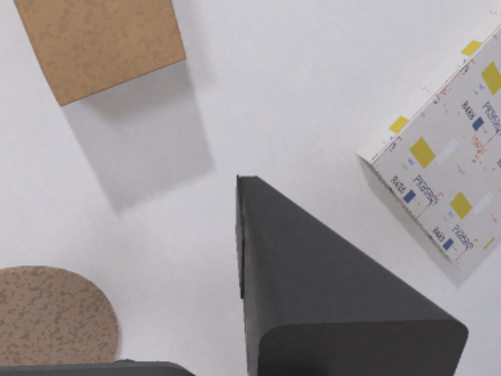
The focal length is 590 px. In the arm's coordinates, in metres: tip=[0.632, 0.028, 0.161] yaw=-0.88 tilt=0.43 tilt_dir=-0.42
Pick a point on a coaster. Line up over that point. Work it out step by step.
Coaster: pixel (13, 323)
Spot straight below the gripper: (21, 66)
Offset right in the picture ≈ -0.020 m
Offset up in the picture ≈ -0.118 m
Picture right, in the arm's axes = (cos(yaw), sin(yaw)) = (cos(-0.88), sin(-0.88)) = (0.637, -0.771)
Picture up, in the arm's axes = (-sin(yaw), cos(yaw)) = (0.771, 0.637)
Move = offset right * picture right + offset up * picture up = -0.020 * (0.637, -0.771) + (-0.118) * (0.771, 0.637) = (-0.104, -0.060) m
Goal = tip + move = (0.632, 0.028) + (-0.104, -0.060) = (0.528, -0.032) m
Length of the move = sqrt((-0.104)^2 + (-0.060)^2) = 0.120 m
Lined up to begin with (within 0.02 m)? 0.120 >= 0.02, so no
